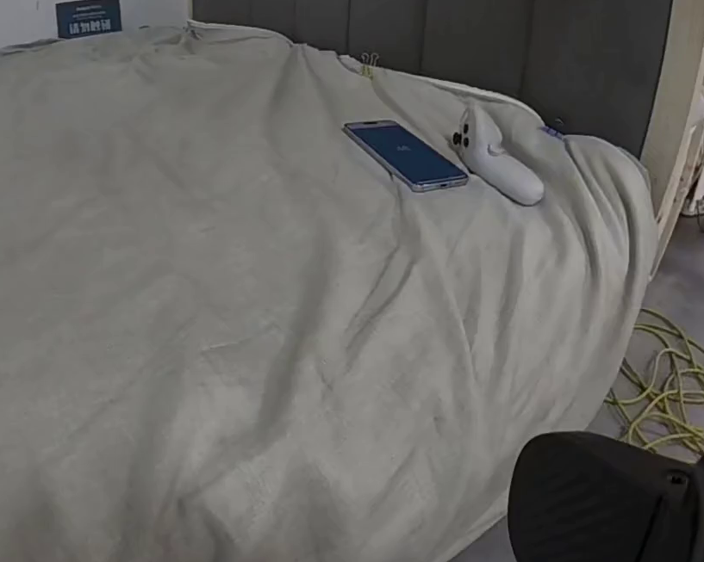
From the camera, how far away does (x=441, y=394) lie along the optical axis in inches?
10.95

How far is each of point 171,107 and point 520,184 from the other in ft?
1.380

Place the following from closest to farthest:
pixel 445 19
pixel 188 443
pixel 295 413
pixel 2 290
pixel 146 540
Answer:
pixel 146 540, pixel 188 443, pixel 295 413, pixel 2 290, pixel 445 19

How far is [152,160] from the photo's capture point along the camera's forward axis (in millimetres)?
438

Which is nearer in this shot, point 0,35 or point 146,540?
point 146,540

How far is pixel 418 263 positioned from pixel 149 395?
206 mm

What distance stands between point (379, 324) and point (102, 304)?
6.75 inches

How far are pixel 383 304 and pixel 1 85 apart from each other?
726mm

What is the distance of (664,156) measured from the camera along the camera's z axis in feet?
1.535

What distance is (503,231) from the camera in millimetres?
406

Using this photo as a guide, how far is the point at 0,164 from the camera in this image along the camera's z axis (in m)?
0.394

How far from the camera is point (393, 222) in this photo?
1.310ft

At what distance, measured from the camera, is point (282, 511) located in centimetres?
20.6

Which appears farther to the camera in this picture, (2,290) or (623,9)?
(623,9)

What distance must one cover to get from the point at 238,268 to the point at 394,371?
128 millimetres

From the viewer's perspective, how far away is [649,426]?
873mm

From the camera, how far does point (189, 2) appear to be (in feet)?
3.607

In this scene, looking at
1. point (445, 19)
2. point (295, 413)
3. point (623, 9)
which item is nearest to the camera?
point (295, 413)

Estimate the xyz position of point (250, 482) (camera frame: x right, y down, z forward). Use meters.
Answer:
(-0.042, 0.092, 0.208)

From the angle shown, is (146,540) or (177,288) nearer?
(146,540)

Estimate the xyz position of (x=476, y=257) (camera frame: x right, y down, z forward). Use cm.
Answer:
(9.5, -1.6, 37.2)

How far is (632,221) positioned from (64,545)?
49.8 centimetres

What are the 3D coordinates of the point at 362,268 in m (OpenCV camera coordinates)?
(0.007, -0.009, 0.343)
